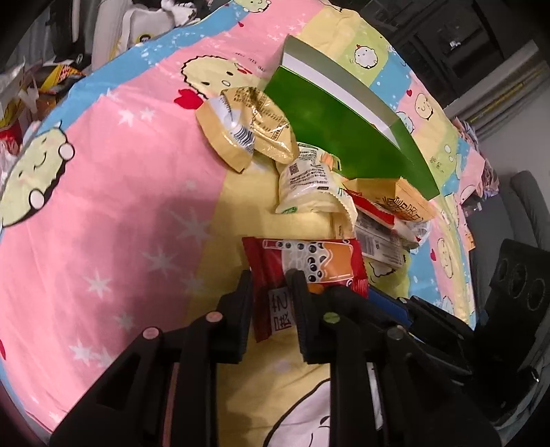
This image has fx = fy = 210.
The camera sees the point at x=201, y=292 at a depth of 10.9 cm.
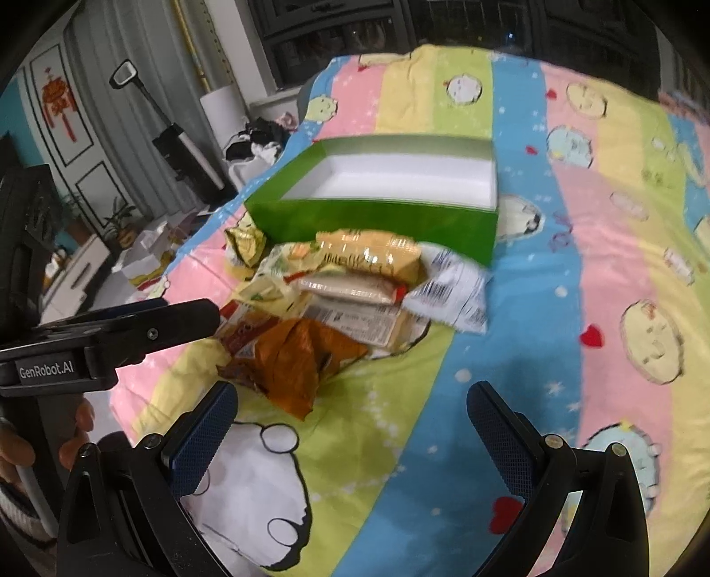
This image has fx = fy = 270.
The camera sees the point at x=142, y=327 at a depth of 8.5 cm.
